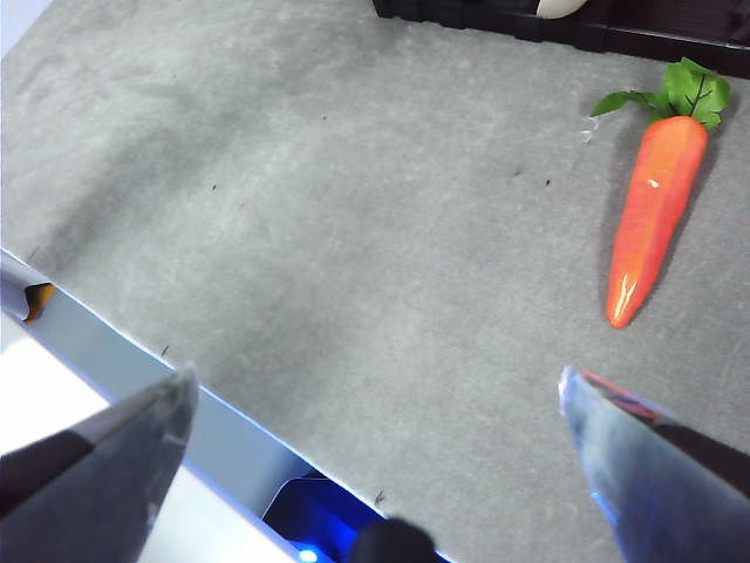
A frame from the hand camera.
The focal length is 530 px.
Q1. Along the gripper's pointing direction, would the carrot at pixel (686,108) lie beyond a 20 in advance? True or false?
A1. False

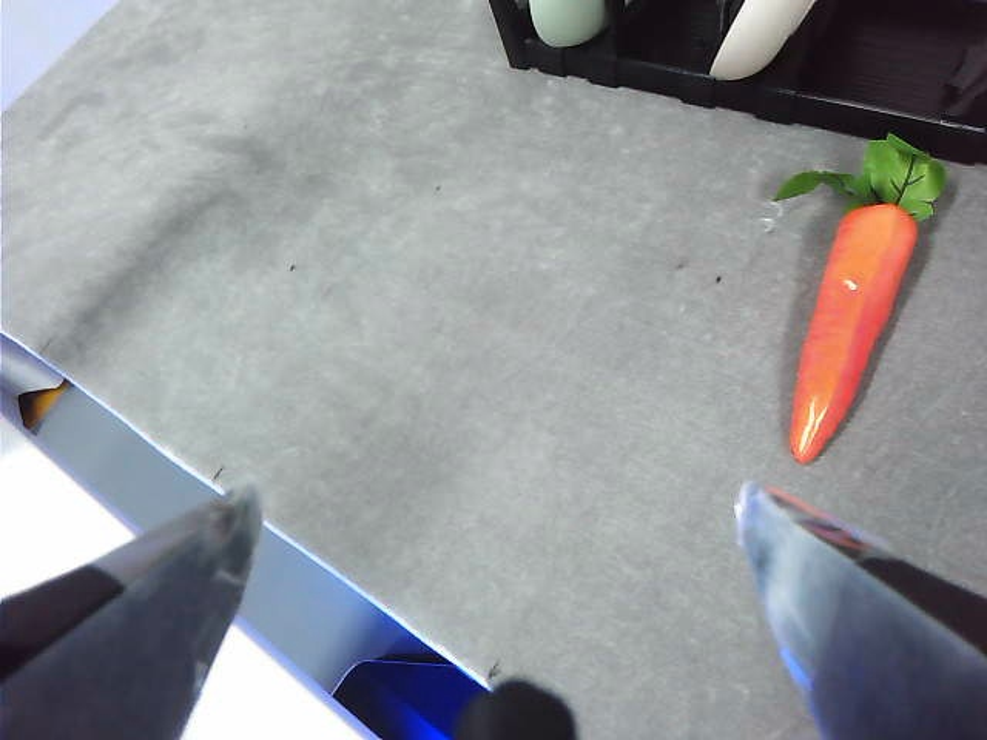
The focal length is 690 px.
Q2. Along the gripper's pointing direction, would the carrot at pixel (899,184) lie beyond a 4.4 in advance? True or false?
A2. True

